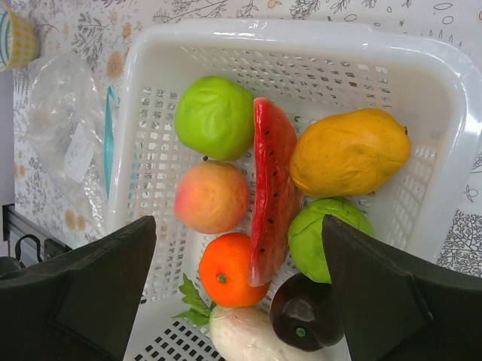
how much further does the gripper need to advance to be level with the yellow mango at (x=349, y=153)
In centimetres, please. About 6.6 centimetres, forward only.
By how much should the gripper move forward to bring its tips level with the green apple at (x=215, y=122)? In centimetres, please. Around 11.7 centimetres forward.
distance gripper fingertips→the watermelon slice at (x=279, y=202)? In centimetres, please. About 11.0 centimetres from the watermelon slice at (x=279, y=202).
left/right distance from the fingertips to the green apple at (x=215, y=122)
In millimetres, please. Should be 21 millimetres left.
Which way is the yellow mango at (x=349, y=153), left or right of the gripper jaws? I'm going with right.
